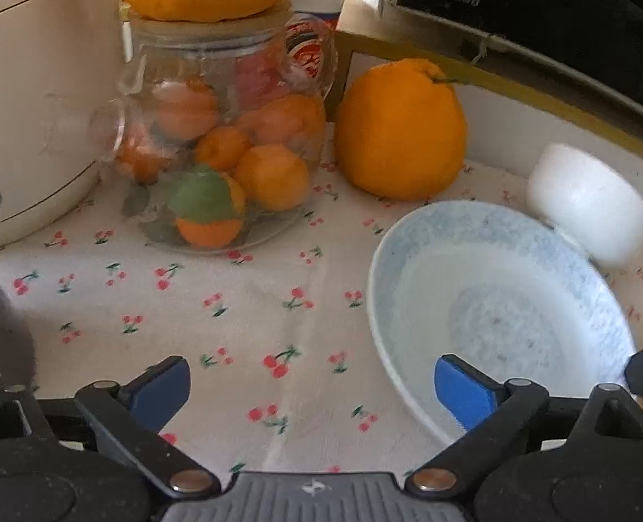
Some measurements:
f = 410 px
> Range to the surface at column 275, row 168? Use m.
0.22 m
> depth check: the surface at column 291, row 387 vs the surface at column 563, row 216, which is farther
the surface at column 563, row 216
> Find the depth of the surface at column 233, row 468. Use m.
0.16 m
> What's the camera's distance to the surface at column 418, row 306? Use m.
0.23 m
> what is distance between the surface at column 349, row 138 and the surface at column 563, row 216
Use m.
0.15 m
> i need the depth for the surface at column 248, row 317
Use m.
0.21 m
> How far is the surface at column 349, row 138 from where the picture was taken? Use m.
0.27 m
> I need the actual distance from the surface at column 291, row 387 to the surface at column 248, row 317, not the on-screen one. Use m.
0.04 m
